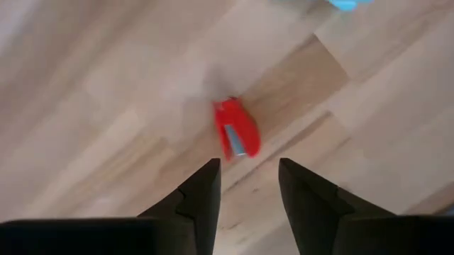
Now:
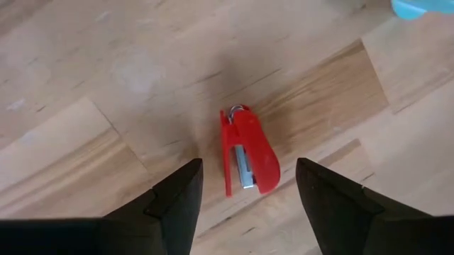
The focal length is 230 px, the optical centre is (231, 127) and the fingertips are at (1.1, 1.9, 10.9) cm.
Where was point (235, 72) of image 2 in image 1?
[222, 76]
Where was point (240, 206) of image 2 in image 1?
[243, 173]
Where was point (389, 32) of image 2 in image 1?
[337, 24]
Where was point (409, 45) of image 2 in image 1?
[358, 30]
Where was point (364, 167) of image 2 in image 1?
[340, 133]
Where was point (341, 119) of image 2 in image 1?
[312, 96]
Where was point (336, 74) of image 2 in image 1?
[299, 62]
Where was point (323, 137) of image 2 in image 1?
[299, 112]
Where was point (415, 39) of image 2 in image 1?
[361, 24]
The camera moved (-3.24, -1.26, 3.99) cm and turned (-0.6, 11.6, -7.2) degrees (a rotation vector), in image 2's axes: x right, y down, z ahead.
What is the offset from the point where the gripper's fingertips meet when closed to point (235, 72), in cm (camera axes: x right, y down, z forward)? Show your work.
In image 1: (222, 76)
Lens distortion: small
Corrected for the turn = (222, 76) rotated by (0.6, -11.6, 7.2) degrees = (181, 68)
Parallax in x = 181 - 235 = -54 px
Pixels from centre = 181 - 231 = -50 px
Depth = (focal length * move right - pixels from centre * move ahead) / parallax = (230 * (-3.24) - (-50) * 3.99) / (-54) = (-745.2 - (-199.5)) / (-54) = -545.7 / (-54) = 10.1 cm
Right of the camera = (x - centre x) * depth / focal length = (235 - 231) * 10.1 / 230 = 0.2 cm
Down from the camera = (y - centre y) * depth / focal length = (72 - 127) * 10.1 / 230 = -2.4 cm
Offset = (right, down, depth) - fingertips = (0.2, -2.4, 10.1) - (1.1, 1.9, 10.9) = (-0.9, -4.3, -0.8) cm
Between the fingers? no
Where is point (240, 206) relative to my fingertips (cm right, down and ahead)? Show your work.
In image 1: (243, 173)
Lens distortion: small
Corrected for the turn = (243, 173) rotated by (0.6, -11.6, 7.2) degrees = (190, 169)
Parallax in x = 190 - 240 = -50 px
Pixels from centre = 190 - 231 = -41 px
Depth = (focal length * move right - pixels from centre * move ahead) / parallax = (230 * (-3.24) - (-41) * 3.99) / (-50) = (-745.2 - (-163.59)) / (-50) = -581.61 / (-50) = 11.6 cm
Right of the camera = (x - centre x) * depth / focal length = (240 - 231) * 11.6 / 230 = 0.5 cm
Down from the camera = (y - centre y) * depth / focal length = (206 - 127) * 11.6 / 230 = 4.0 cm
Offset = (right, down, depth) - fingertips = (0.5, 4.0, 11.6) - (1.1, 1.9, 10.9) = (-0.6, 2.1, 0.7) cm
Between the fingers? no
